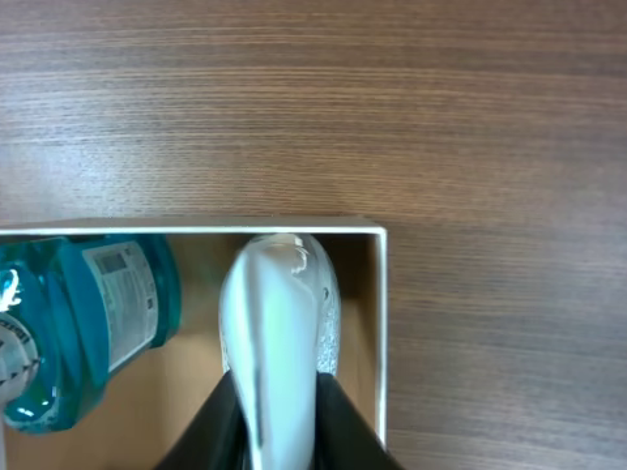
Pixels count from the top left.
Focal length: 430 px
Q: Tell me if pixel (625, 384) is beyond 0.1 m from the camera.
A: yep
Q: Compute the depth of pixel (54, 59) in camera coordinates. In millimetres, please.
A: approximately 272 mm
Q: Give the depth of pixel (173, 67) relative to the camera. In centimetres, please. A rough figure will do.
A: approximately 27 cm
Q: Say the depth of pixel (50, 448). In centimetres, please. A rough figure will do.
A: approximately 24 cm
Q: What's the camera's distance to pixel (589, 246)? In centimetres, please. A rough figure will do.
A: approximately 28 cm
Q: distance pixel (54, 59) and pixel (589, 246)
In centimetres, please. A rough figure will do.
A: approximately 37 cm
